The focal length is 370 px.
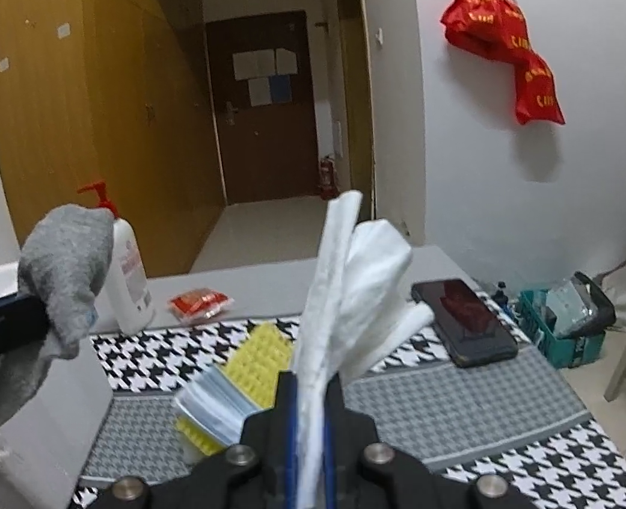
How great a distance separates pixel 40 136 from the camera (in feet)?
3.97

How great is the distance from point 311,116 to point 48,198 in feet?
9.46

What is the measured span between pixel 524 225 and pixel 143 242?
179.1cm

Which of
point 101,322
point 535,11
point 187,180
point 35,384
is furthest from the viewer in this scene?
point 187,180

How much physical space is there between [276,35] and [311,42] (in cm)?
36.9

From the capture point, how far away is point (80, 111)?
120.3 centimetres

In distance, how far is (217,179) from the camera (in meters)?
3.63

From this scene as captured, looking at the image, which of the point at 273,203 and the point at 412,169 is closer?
the point at 412,169

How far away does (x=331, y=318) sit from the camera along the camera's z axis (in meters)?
0.11

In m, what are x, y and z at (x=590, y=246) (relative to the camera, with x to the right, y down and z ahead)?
(1.379, -0.075, 1.453)

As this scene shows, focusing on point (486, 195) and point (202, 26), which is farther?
point (202, 26)

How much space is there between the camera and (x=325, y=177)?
375.9 cm

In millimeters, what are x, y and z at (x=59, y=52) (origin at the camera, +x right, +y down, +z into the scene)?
(-1033, -868, 1086)

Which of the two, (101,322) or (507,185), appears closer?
(101,322)

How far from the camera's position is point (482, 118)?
4.024 feet

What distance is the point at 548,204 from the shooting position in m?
1.37

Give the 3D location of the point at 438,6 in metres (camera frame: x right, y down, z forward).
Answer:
(0.451, -0.907, 1.060)

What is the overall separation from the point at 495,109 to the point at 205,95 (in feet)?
9.60

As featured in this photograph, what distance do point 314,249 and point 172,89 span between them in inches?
61.10

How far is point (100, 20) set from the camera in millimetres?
1195

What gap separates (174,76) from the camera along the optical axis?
2322 mm

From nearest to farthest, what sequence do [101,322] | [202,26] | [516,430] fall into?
[516,430]
[101,322]
[202,26]

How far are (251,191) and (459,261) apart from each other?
2.89 metres
